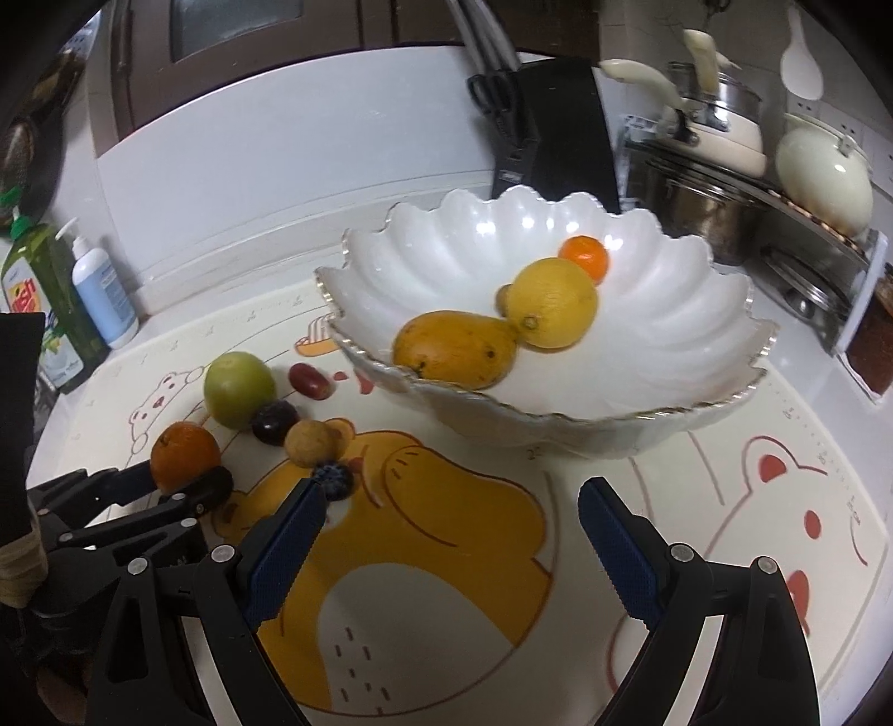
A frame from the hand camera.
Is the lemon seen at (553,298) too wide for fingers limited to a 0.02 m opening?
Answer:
Yes.
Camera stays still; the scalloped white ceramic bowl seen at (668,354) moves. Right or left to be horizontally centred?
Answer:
Left.
